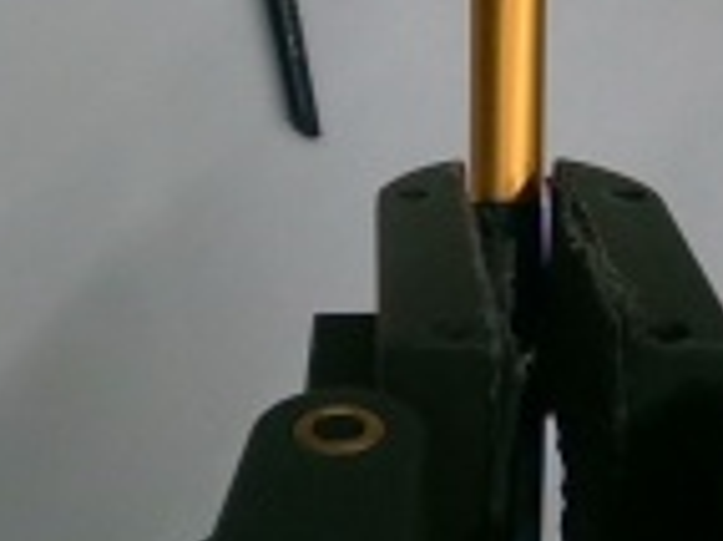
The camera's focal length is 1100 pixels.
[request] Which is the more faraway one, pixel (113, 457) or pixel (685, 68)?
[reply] pixel (685, 68)
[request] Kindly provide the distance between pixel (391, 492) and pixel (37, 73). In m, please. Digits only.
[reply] 0.159
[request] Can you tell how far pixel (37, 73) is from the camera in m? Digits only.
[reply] 0.204
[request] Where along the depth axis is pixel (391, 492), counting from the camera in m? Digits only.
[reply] 0.065
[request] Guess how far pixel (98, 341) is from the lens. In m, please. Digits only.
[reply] 0.190
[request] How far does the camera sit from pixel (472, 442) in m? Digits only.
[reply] 0.078
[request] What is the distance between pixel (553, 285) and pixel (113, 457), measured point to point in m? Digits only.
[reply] 0.111
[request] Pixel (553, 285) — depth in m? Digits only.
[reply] 0.094
